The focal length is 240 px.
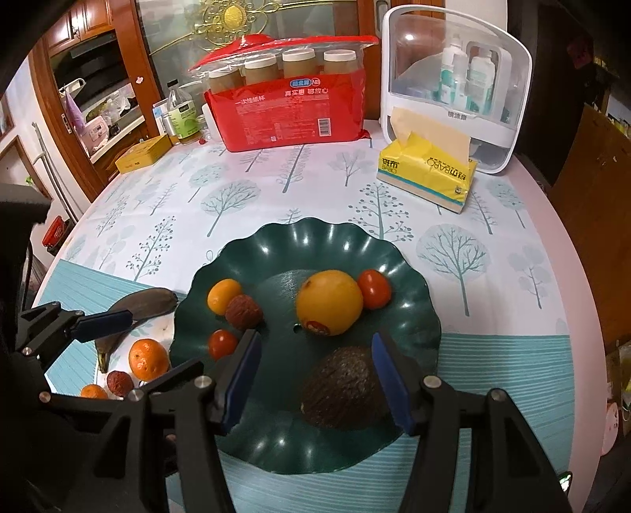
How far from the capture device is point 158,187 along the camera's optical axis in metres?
0.412

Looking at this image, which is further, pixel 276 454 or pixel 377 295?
pixel 377 295

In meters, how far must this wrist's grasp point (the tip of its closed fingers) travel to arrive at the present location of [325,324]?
0.049

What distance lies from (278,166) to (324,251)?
0.221 metres

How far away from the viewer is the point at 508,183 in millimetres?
329

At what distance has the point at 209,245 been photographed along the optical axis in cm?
29.3

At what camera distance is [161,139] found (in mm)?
503

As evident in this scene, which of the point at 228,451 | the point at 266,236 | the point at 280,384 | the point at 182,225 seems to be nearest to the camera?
the point at 228,451

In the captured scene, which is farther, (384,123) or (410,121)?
(384,123)

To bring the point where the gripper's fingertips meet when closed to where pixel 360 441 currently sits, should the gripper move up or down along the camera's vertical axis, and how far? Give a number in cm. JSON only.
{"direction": "down", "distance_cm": 8.7}

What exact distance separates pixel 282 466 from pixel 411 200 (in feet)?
1.107

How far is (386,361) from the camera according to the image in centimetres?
9.6

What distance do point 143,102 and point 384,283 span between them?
0.894 meters

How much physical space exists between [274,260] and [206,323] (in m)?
0.098

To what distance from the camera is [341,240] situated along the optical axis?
0.251 meters

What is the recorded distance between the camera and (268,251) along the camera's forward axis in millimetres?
259

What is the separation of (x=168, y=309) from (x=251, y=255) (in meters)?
0.115

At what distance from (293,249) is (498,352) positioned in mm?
244

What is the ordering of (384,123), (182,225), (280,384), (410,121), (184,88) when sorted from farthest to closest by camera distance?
(184,88) > (384,123) > (182,225) > (410,121) > (280,384)

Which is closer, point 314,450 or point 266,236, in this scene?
point 314,450

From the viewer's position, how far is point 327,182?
0.344 metres

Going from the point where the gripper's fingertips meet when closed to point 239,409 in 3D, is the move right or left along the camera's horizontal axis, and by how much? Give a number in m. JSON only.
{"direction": "left", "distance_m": 0.030}

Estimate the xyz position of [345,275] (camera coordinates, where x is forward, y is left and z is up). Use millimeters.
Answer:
(188, -23, -3)

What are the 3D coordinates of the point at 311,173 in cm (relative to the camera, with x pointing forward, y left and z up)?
(36.3, 0.8, 15.7)

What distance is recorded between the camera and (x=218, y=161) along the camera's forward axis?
0.430 metres

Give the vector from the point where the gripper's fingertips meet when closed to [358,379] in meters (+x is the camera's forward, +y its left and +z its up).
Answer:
(0.003, -0.024, -0.028)

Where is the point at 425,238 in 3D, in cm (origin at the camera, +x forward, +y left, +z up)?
(26.8, -13.1, 4.0)
